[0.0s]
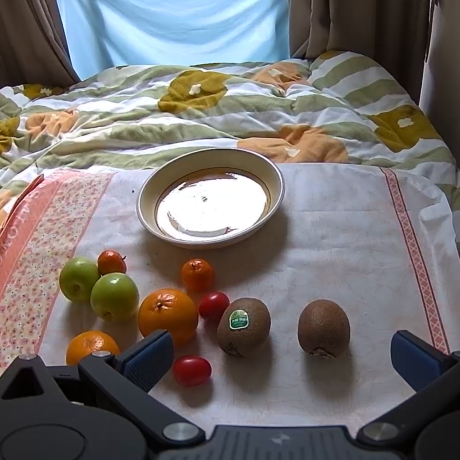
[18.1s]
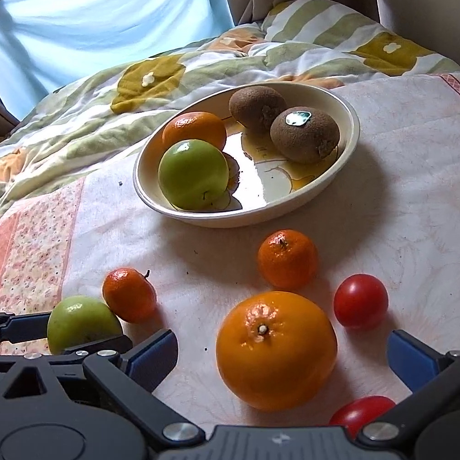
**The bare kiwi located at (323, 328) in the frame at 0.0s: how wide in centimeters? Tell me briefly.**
Something like 5 centimeters.

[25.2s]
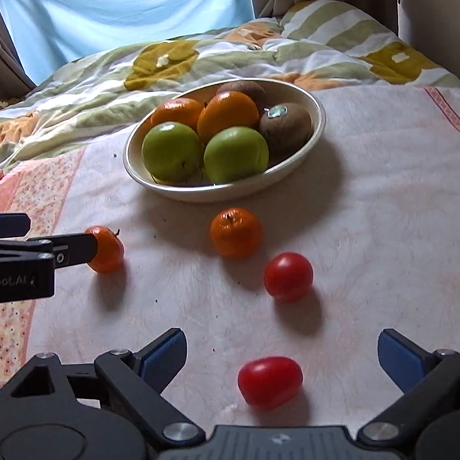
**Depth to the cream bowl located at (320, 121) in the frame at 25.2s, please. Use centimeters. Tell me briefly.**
About 29 centimeters from the camera.

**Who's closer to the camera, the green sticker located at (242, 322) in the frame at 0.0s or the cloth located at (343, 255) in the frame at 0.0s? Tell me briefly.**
It looks like the green sticker is nearer.

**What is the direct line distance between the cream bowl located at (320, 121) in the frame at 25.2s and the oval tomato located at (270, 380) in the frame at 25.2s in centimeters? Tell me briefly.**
My estimate is 23 centimeters.

